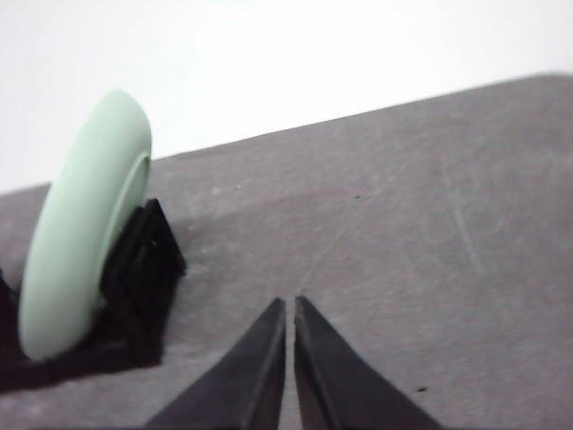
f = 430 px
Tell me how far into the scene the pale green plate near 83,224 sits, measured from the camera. 242 mm
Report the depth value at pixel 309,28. 659 mm
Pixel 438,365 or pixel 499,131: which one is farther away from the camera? pixel 499,131
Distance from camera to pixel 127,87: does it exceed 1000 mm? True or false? false
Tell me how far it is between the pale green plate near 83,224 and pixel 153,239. 120 mm
